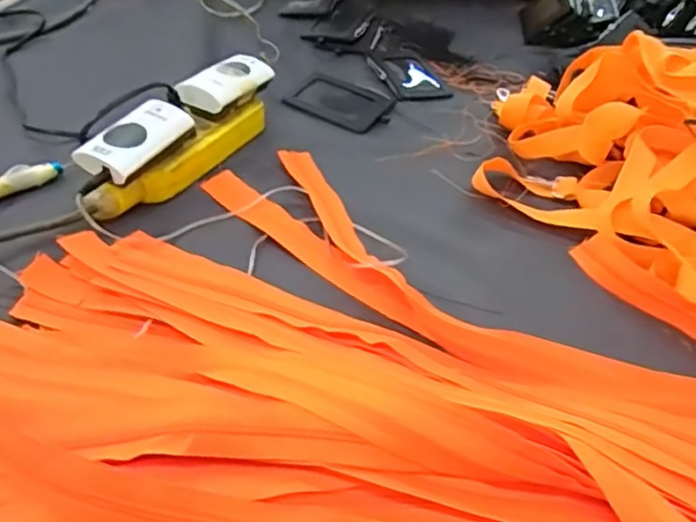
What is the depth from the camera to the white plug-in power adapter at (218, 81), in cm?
61.8
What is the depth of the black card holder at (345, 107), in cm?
71.5
